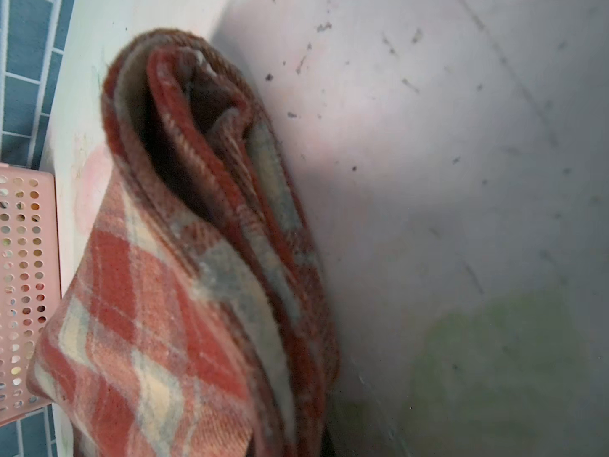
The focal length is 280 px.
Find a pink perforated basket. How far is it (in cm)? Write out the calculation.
Location: (12, 195)
Opposite edges: (10, 166), (24, 414)
Size in the image = √((24 - 10)² + (414 - 166)²) = 248 px
Physical size ≈ 31.2 cm
Depth = focal length · physical size / size in the image = 280 · 31.2 / 248 = 35.2 cm
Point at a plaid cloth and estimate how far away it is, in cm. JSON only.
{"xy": [175, 382], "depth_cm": 12.0}
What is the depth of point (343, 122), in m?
0.089
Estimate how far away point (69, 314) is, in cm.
19.7
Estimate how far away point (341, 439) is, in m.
0.096
